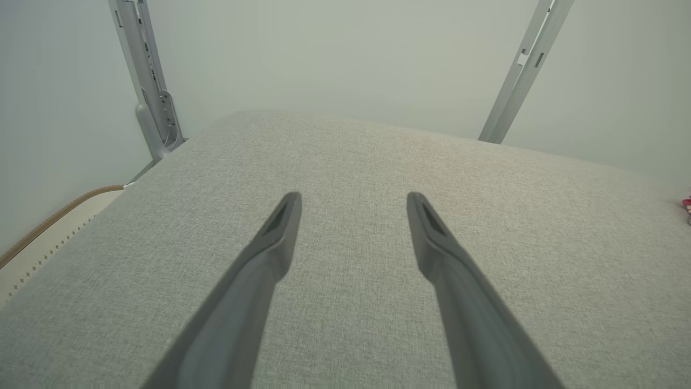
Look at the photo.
Query: Report the point-to-point distance between point column 79, row 18 and point column 74, row 112.
[A] 7 cm
[B] 30 cm
[C] 11 cm
[D] 18 cm
Result: [D]
Query: How distant is point column 296, row 138 from point column 307, row 293?
[A] 25 cm
[B] 48 cm
Result: [A]
Query: Distance, point column 200, row 34 to point column 198, row 106?
[A] 3 cm
[B] 22 cm
[C] 11 cm
[D] 5 cm
Result: [B]
Query: How far does point column 198, row 106 lie from the point of view of this shot?
[A] 38 cm
[B] 83 cm
[C] 17 cm
[D] 181 cm
Result: [B]
Query: For point column 307, row 293 and point column 74, row 112, which is farther from the camera?
[A] point column 307, row 293
[B] point column 74, row 112
Result: [B]
